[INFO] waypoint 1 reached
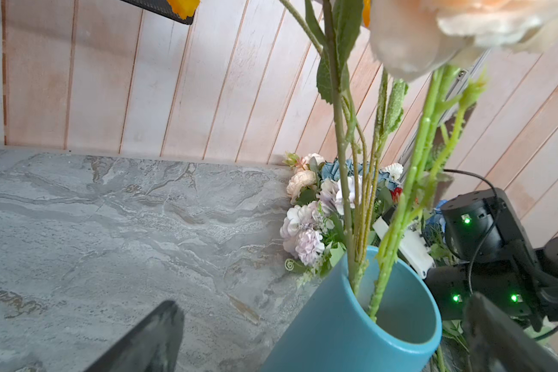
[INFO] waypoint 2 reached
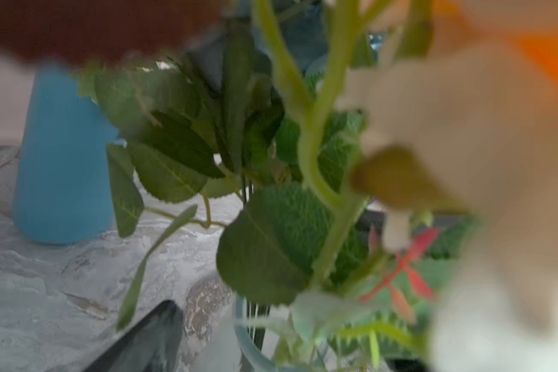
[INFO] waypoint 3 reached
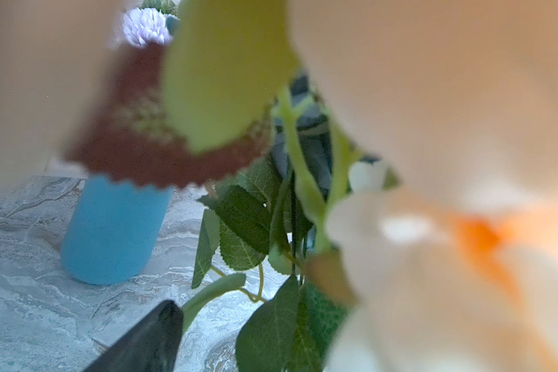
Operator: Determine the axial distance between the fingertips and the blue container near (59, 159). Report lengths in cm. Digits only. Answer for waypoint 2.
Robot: 20.2
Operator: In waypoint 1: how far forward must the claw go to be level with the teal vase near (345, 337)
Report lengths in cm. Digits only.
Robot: 3.8
